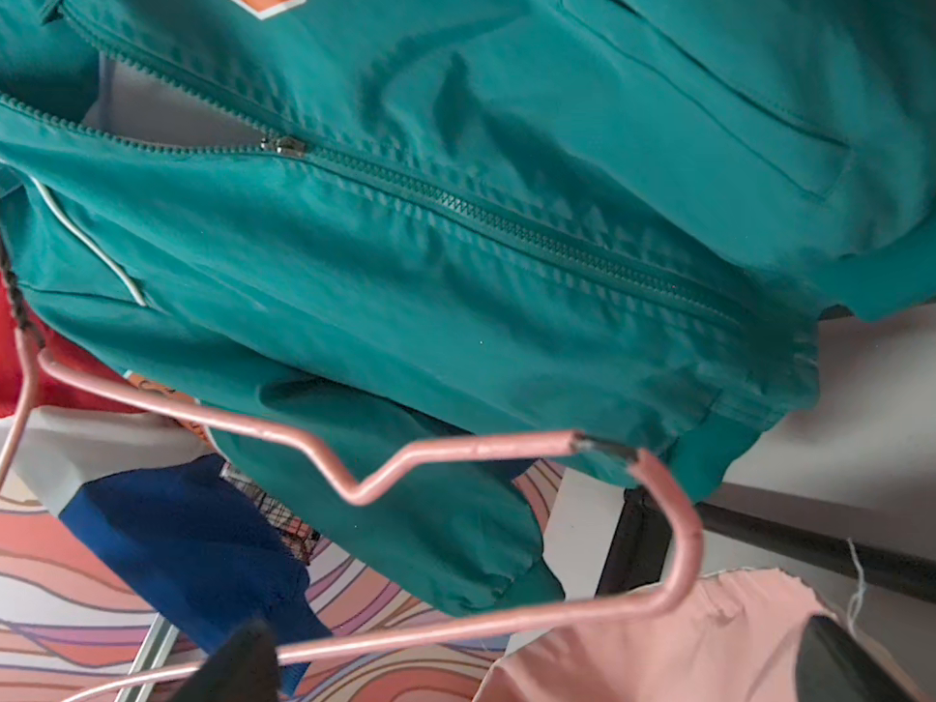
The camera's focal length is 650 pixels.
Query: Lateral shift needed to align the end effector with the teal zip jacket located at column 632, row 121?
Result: Just about 3.6 cm right.
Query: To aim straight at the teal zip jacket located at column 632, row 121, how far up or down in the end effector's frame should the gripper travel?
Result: Offset is 2.3 cm up.
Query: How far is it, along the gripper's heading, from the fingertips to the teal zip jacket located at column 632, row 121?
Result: Around 20.9 cm to go.
